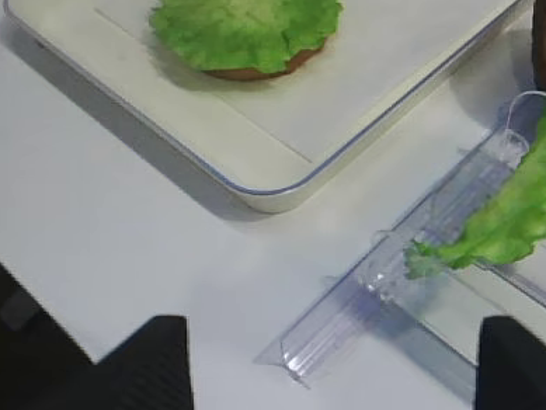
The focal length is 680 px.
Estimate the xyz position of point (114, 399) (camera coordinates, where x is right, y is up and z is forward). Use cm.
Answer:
(-2.0, -2.5, 8.9)

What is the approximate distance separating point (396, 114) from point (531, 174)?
0.391ft

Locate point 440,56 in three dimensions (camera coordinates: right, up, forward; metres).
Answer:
(0.100, 0.089, 0.403)

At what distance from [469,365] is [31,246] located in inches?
8.71

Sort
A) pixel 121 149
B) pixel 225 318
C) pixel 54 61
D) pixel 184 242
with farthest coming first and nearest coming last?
pixel 54 61 → pixel 121 149 → pixel 184 242 → pixel 225 318

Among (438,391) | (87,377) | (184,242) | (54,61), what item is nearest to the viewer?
(87,377)

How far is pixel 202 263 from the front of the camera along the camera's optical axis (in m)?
0.340

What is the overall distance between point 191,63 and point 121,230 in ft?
0.349

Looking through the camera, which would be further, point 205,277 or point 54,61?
point 54,61

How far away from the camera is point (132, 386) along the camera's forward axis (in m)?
0.094

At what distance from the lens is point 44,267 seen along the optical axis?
1.147 feet

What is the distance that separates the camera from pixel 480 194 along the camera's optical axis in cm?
34.0

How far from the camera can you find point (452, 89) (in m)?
0.393

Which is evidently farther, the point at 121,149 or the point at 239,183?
the point at 121,149

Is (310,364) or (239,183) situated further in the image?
(239,183)

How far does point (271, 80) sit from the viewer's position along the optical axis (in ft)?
1.338

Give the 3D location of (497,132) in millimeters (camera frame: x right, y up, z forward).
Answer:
(123, 40, 366)

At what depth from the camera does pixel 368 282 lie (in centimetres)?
32.1

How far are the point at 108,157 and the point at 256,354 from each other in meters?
0.148

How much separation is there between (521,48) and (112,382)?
37.7 cm

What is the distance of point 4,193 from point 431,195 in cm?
22.5

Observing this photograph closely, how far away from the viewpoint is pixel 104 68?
432 millimetres

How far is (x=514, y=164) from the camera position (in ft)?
1.147
